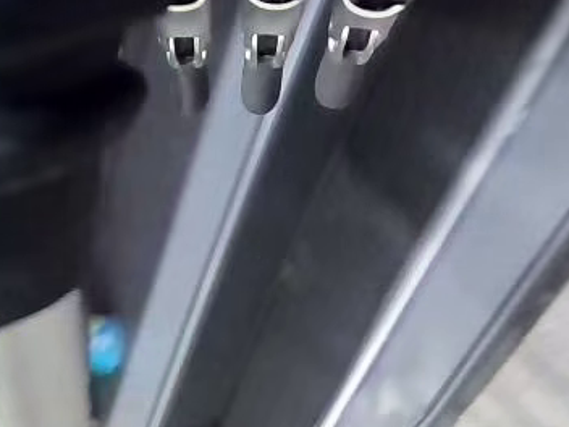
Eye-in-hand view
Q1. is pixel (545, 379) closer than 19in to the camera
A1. No.

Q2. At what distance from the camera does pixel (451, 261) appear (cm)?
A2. 64.3

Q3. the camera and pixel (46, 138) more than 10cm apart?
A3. No.

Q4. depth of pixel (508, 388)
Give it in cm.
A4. 74.3

